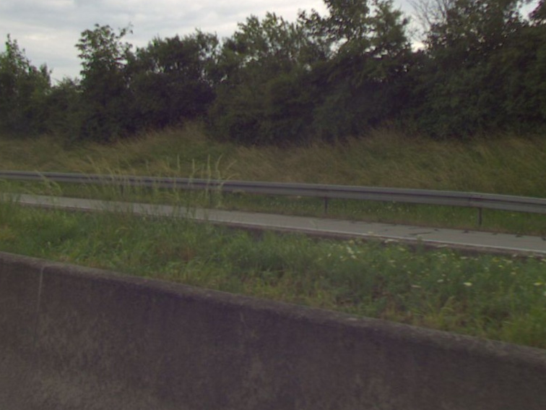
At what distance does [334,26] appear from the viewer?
27390 millimetres

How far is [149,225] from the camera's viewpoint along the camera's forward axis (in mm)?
15419

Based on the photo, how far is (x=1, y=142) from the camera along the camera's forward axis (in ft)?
127

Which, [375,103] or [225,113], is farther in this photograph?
[225,113]

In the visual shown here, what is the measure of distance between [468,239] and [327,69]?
12833mm

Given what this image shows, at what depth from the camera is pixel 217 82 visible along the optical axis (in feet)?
99.4

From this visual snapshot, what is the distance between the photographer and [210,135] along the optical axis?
2890cm

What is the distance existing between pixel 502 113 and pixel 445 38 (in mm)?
3614

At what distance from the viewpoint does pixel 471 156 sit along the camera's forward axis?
2171 cm

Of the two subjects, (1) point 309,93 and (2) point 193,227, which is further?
(1) point 309,93

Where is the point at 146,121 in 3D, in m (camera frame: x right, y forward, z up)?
(-5.66, 31.62, 3.60)

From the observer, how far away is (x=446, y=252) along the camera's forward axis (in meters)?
11.8

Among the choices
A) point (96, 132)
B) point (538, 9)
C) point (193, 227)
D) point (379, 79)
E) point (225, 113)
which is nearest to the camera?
point (193, 227)

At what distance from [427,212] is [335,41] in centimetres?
979

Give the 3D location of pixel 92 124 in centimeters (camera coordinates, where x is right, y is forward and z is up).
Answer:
(-833, 3260, 362)

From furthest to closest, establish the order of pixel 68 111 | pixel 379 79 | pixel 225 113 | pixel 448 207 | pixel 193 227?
1. pixel 68 111
2. pixel 225 113
3. pixel 379 79
4. pixel 448 207
5. pixel 193 227

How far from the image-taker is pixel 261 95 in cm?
2887

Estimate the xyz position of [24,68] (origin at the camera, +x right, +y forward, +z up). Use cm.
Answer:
(-1392, 3903, 741)

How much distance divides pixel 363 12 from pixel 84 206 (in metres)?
13.3

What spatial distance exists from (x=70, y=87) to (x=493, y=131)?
2277 cm

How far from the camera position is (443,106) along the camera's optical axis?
2267cm

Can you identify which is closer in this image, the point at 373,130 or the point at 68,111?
the point at 373,130

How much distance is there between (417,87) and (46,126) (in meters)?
19.6
